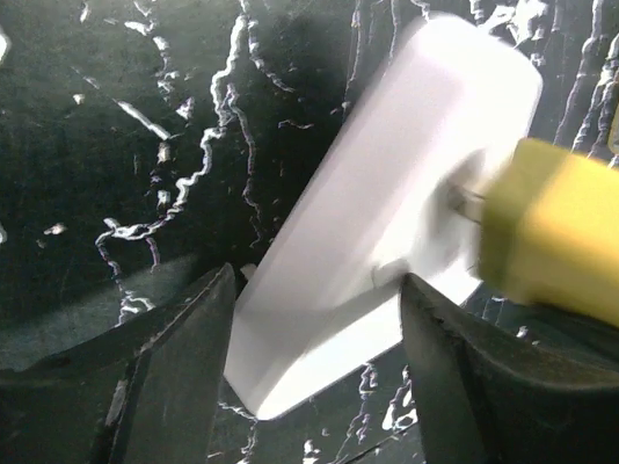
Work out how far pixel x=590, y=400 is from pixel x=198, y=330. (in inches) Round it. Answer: 3 inches
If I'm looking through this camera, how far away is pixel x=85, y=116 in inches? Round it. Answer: 5 inches
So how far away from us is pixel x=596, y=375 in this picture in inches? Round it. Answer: 3 inches
